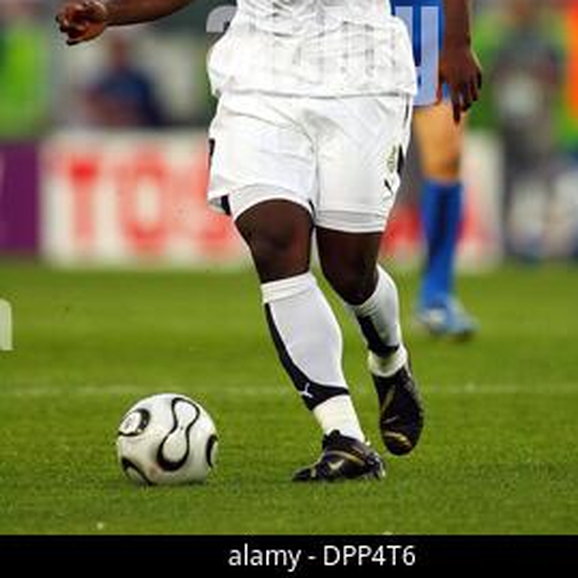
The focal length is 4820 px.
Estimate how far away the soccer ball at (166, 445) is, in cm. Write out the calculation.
Opposite edges: (115, 440), (218, 439)
Real size ~ 27.9 cm
Size in pixels = sqrt((218 - 115)**2 + (440 - 439)**2) = 103 px
Depth = focal length * real size / size in pixels = 4820 * 27.9 / 103 = 1305.6 cm
